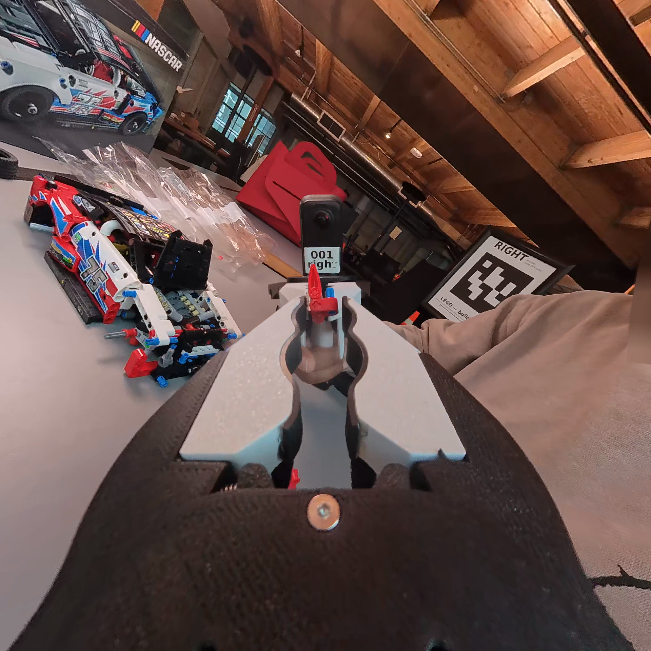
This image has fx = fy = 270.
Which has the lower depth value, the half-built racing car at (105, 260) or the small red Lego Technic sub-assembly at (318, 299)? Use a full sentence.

Depth-wise, of the half-built racing car at (105, 260) and the small red Lego Technic sub-assembly at (318, 299), the nearer is the small red Lego Technic sub-assembly.

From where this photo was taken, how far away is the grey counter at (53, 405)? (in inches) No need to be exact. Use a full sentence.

In this image, the depth of the grey counter at (53, 405) is roughly 6 in.

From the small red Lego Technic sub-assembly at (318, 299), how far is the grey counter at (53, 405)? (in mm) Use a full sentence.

The distance from the small red Lego Technic sub-assembly at (318, 299) to the grey counter at (53, 405) is 171 mm.

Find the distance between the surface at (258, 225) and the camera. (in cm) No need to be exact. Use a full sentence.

The estimated depth of the surface at (258, 225) from the camera is 94 cm.

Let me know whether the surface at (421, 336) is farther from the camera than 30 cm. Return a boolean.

True

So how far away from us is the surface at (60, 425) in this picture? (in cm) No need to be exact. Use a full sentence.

The camera is separated from the surface at (60, 425) by 16 cm.

